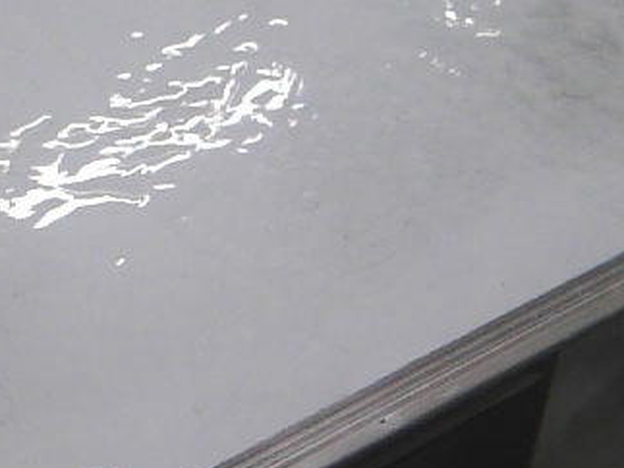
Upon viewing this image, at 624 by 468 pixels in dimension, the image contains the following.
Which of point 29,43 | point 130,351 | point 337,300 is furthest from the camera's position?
point 337,300

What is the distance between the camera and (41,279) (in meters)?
0.277

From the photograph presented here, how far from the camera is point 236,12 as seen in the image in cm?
29.3

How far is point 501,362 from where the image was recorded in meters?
0.337

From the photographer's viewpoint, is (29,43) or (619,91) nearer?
(29,43)

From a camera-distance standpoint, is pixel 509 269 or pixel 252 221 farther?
pixel 509 269

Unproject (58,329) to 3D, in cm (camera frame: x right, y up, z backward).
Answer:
(-7.6, -2.9, -28.0)

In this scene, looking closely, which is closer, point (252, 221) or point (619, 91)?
point (252, 221)

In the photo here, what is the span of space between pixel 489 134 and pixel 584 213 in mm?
47

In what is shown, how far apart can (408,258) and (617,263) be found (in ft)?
0.267

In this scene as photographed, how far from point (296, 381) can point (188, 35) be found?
116 mm

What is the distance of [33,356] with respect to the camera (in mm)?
278

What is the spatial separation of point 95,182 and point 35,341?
2.00 inches

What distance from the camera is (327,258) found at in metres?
0.313

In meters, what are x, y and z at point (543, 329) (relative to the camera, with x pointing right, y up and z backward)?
(0.081, -0.034, -0.343)

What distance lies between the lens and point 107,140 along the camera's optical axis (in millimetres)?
281

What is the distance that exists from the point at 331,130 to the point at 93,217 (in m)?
0.082

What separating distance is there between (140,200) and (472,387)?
133mm

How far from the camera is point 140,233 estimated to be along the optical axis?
288 millimetres

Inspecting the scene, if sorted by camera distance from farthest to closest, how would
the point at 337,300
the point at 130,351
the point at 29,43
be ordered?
the point at 337,300
the point at 130,351
the point at 29,43

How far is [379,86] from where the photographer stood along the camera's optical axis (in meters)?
0.315

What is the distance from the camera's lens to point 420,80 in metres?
0.320

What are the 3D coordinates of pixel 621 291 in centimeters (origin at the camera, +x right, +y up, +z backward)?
(10.9, -2.1, -35.2)
